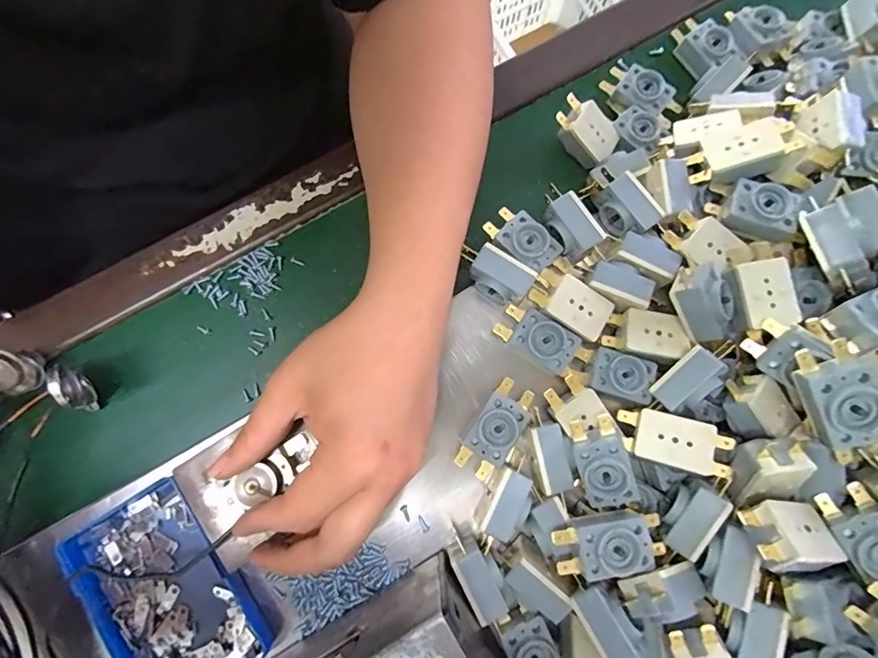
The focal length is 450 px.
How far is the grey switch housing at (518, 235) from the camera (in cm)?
28.0
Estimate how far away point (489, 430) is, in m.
0.254
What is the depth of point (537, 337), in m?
0.261
